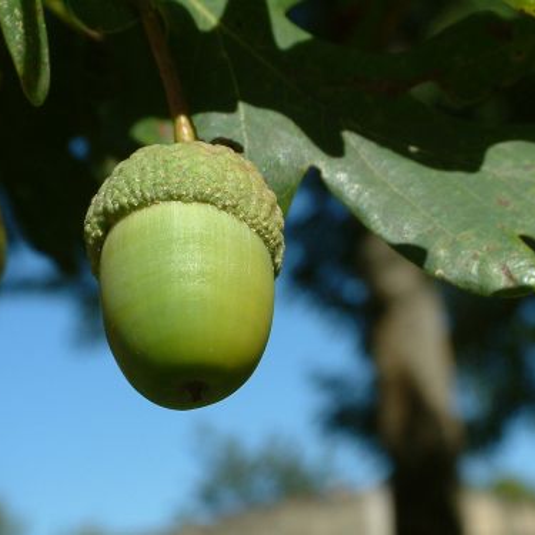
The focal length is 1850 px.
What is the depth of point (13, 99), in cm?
24.2
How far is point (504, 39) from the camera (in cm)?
22.2
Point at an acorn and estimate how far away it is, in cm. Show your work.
Position in the image: (184, 270)
Edges: (181, 144), (190, 407)
Size in the image = √((190 − 181)² + (407 − 144)²) = 263 px
True size ≈ 2.4 cm
Depth = focal length × true size / size in the image = 1850 × 2.4 / 263 = 16.9 cm
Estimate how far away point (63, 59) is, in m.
0.234
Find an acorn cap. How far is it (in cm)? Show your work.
Position in the image: (186, 186)
Edges: (99, 191), (274, 194)
Size in the image = √((274 − 99)² + (194 − 191)²) = 175 px
True size ≈ 1.7 cm
Depth = focal length × true size / size in the image = 1850 × 1.7 / 175 = 18.0 cm
